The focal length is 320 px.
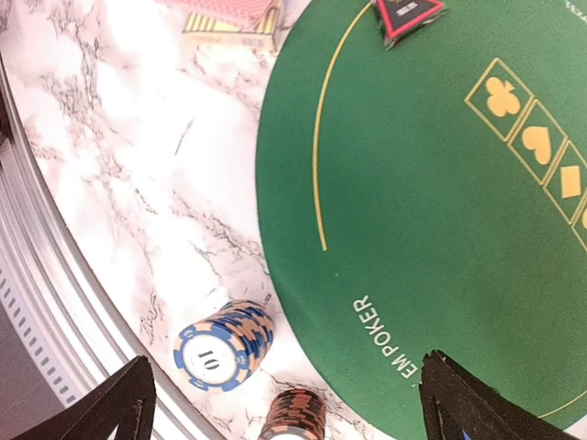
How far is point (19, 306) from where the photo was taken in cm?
21.7

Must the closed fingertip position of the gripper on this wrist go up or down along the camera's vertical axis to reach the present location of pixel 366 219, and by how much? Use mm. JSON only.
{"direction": "up", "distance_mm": 51}

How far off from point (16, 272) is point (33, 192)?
8.0cm

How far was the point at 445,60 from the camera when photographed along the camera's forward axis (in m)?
0.189

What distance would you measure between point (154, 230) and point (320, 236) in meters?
0.112

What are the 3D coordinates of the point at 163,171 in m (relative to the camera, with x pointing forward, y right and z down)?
(0.205, -0.084, -0.032)

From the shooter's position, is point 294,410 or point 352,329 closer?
point 294,410

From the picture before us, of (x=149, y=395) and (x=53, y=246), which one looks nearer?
(x=149, y=395)

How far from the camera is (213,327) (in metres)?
0.143

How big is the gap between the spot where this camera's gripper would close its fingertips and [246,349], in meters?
0.055

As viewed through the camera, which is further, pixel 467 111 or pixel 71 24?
pixel 71 24

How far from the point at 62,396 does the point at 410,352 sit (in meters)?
0.307

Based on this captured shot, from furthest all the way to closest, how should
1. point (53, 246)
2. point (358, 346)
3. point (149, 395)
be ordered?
point (53, 246)
point (358, 346)
point (149, 395)

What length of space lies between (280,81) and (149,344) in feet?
0.683

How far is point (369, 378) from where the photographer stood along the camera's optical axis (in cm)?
19.2

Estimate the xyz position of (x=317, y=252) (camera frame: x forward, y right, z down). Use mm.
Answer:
(195, 20, 21)

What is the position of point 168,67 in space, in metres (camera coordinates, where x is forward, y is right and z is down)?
(0.206, -0.087, -0.112)

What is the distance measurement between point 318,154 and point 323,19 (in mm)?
103

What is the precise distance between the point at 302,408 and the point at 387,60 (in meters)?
0.236

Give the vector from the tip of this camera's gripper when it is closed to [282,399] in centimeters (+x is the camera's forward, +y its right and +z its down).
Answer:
(9.4, -0.3, 6.9)

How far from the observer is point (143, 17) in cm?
20.9

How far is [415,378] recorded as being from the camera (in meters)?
0.189

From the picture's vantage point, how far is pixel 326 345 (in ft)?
0.636

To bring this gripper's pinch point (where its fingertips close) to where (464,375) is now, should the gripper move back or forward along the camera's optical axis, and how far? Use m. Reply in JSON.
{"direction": "back", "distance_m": 0.021}

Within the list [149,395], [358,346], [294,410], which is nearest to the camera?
[149,395]

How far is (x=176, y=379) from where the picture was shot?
8.05 inches

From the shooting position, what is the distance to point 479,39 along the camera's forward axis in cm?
18.7
